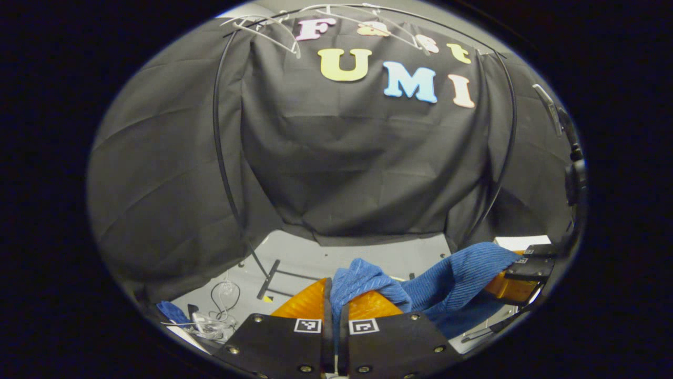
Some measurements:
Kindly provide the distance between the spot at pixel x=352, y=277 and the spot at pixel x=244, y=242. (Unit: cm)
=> 122.4 cm.
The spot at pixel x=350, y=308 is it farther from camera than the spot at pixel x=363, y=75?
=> No.
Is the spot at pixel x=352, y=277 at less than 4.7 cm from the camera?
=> No.
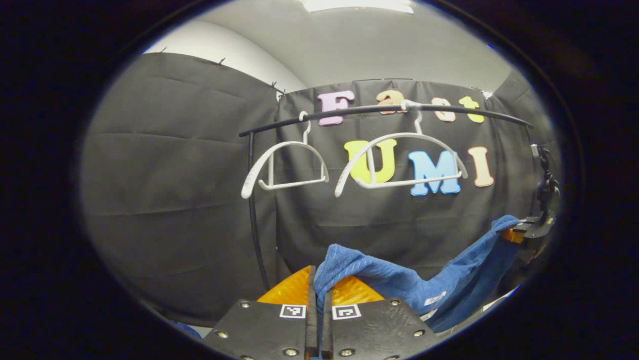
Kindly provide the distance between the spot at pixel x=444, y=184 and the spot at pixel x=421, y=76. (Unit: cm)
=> 251.9 cm.
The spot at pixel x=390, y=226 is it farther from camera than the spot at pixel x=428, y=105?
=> Yes.
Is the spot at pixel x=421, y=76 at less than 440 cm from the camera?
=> Yes.
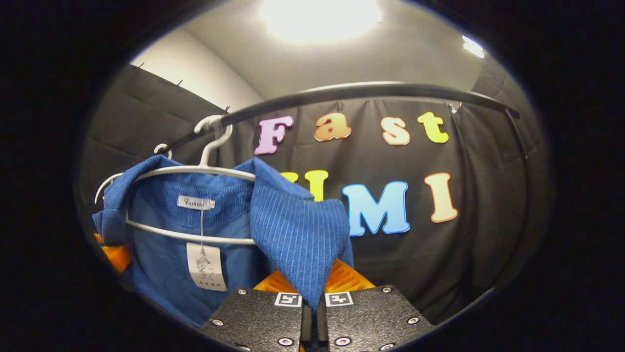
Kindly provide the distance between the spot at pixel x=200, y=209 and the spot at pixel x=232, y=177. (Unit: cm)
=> 6.8 cm.
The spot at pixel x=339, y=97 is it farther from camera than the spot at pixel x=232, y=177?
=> No.
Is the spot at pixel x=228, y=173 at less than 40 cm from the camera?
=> Yes.
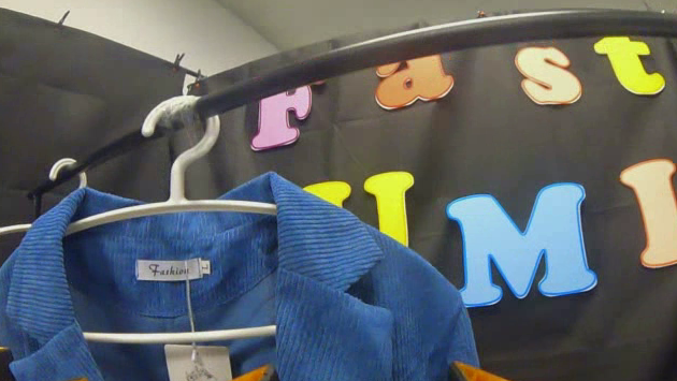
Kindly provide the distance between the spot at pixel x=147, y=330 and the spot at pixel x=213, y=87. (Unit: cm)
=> 125.0 cm.
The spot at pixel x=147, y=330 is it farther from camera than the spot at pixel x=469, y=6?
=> No.
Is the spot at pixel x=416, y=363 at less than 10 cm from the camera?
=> No.
